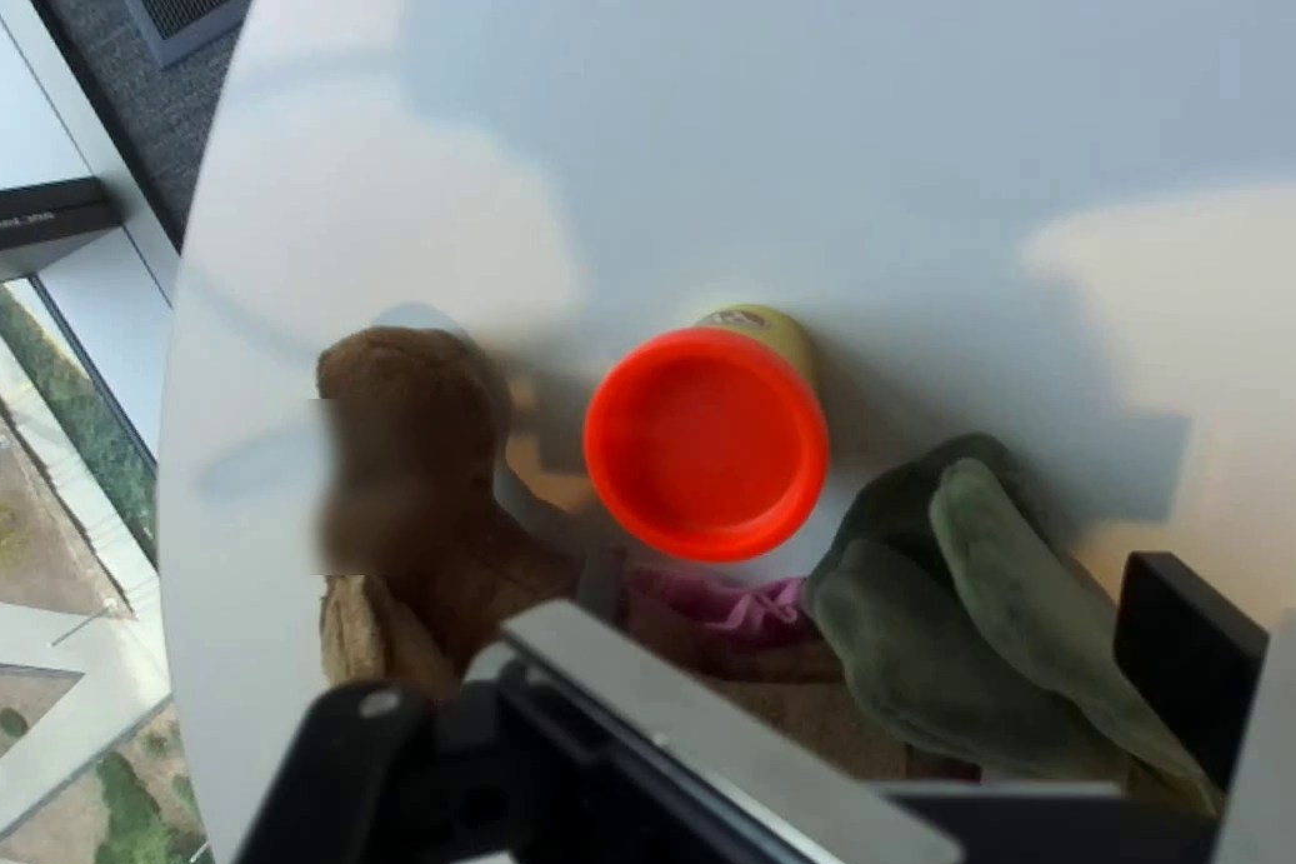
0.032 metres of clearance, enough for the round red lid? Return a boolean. false
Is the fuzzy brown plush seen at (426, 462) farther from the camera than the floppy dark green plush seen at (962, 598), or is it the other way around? fuzzy brown plush
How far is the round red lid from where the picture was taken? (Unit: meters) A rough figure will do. 0.20
